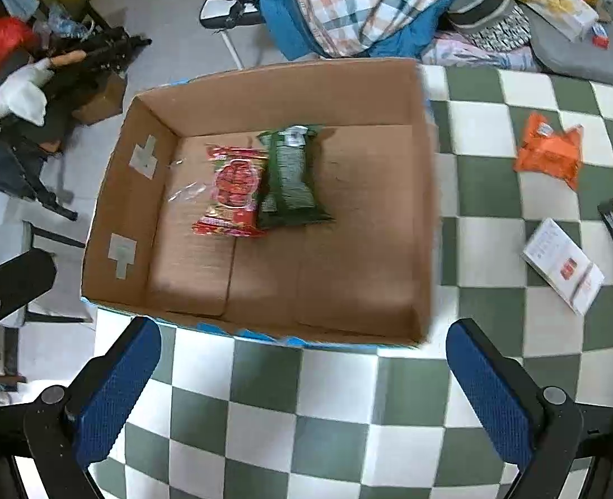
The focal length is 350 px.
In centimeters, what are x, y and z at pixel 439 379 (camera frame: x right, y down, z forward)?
(13.5, 13.5, 32.0)

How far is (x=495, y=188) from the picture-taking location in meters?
0.344

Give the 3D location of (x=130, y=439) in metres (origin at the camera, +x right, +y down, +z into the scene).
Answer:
(-0.238, 0.267, 0.381)

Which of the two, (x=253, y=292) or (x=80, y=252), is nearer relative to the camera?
(x=253, y=292)

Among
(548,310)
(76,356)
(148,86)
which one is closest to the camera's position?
(548,310)

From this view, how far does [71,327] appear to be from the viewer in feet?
4.341

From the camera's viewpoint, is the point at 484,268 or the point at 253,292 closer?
the point at 484,268

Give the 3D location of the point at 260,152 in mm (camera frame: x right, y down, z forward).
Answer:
(-53, -110, 383)

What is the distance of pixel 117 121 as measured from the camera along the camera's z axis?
1.512 metres

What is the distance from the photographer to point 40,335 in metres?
1.371

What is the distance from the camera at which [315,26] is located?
83.5 cm

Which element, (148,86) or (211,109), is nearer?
(211,109)

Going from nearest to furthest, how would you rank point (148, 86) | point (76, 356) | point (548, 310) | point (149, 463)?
point (548, 310) → point (149, 463) → point (76, 356) → point (148, 86)

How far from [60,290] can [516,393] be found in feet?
5.990

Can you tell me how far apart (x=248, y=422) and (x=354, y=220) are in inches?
10.05

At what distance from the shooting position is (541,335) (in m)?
0.302

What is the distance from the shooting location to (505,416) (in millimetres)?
71

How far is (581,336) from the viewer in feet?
0.944

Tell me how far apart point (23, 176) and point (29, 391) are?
1146 mm

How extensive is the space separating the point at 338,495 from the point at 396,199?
13.26 inches

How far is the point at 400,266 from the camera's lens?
345mm

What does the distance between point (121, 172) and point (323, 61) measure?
25.9 centimetres

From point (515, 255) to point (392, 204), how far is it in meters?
0.149
